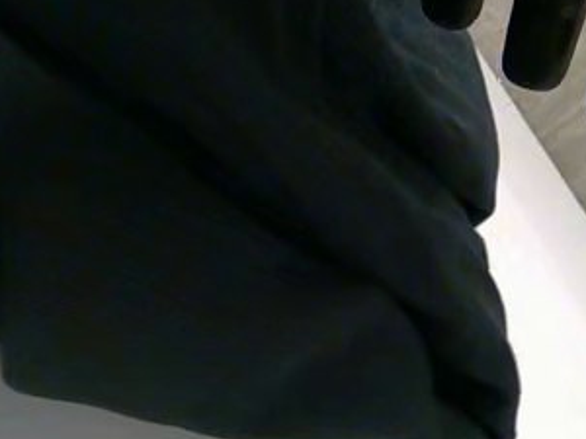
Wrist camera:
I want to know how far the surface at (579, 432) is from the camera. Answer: 31.1cm
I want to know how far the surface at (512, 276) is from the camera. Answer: 37.5cm
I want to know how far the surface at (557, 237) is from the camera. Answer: 49.5cm
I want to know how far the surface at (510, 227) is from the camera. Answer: 42.6cm
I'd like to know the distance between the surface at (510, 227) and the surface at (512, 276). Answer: 5.7cm
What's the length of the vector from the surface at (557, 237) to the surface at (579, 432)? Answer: 20.5cm
